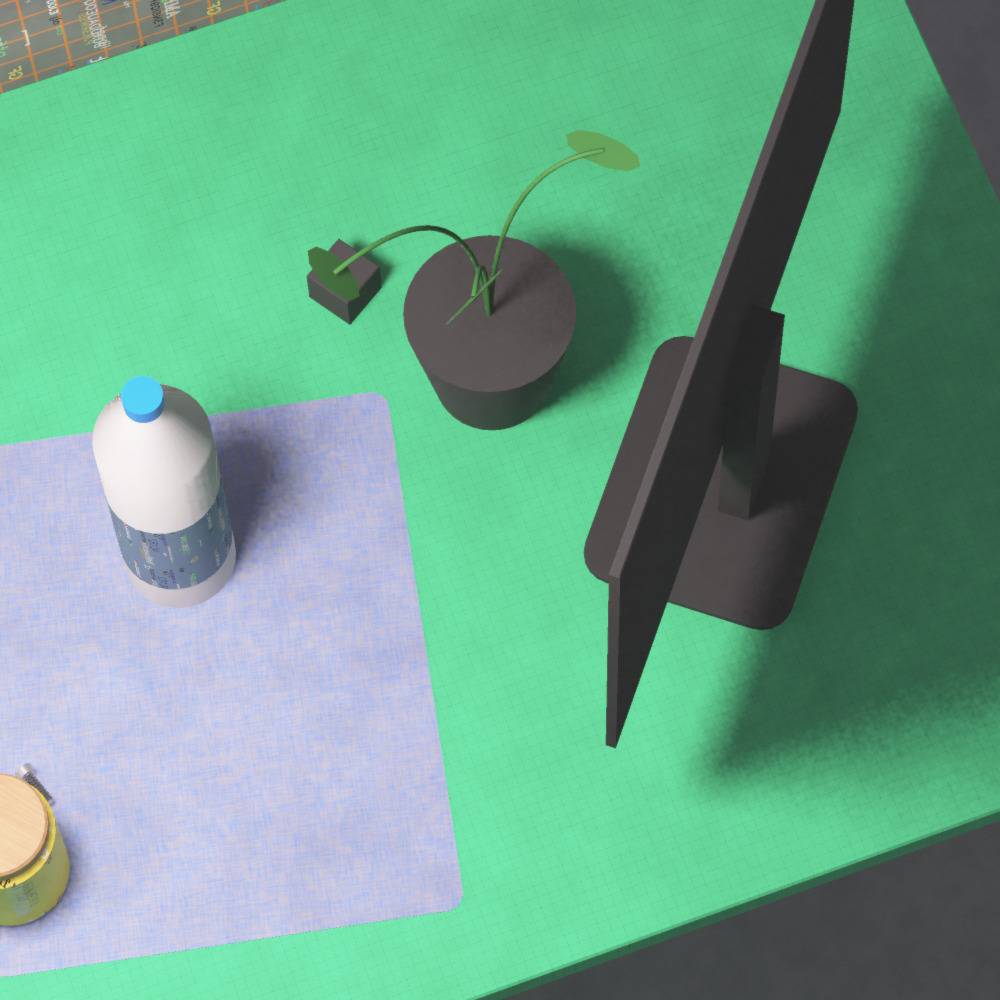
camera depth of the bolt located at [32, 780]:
3.20 m
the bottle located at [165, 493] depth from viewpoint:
3.05 m
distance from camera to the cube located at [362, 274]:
3.32 m
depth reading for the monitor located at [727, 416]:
3.10 m
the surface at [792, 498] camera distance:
3.28 m
